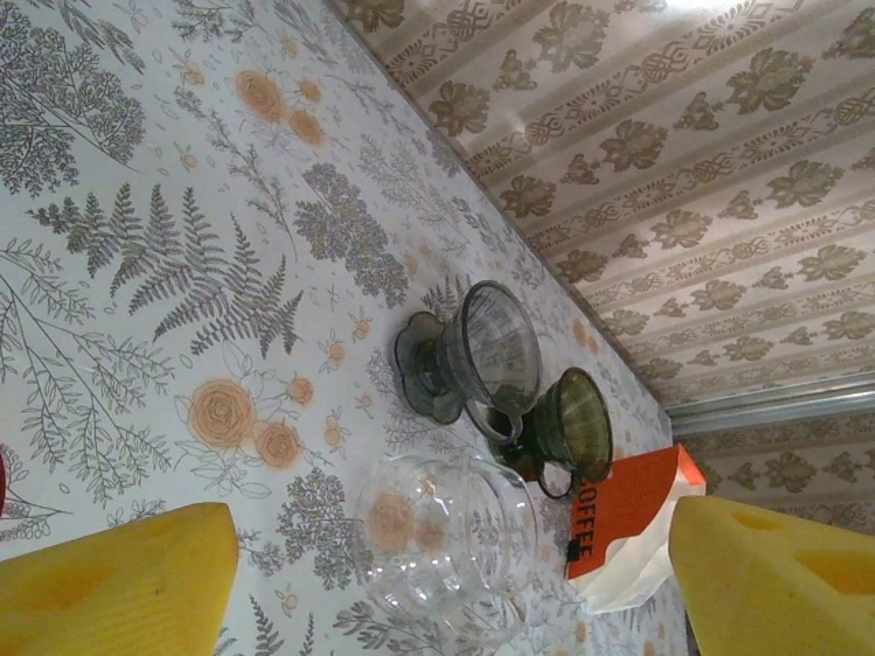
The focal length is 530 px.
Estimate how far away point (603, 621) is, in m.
0.579
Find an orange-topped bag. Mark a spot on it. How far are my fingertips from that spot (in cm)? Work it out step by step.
Where the fingertips would meet: at (452, 523), depth ≈ 9.4 cm
Orange-topped bag: at (622, 525), depth ≈ 52.5 cm
Ahead = object depth - fingertip depth = 52.5 - 9.4 = 43.1 cm
Right of the fingertips ≈ 17.7 cm
Down from the fingertips ≈ 16.0 cm
Distance = √(ahead² + right² + down²) = √(43.1² + 17.7² + 16.0²) = 49.3 cm
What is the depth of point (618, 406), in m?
0.771
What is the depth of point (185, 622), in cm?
7.8
